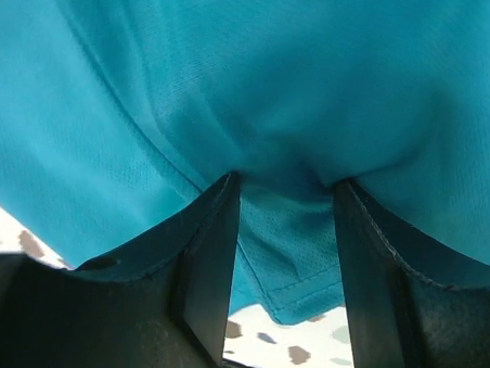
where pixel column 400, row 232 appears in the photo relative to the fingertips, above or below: below
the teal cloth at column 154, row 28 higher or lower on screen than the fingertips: higher
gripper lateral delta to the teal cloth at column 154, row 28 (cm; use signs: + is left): +3.9
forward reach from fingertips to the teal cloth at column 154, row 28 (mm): 24
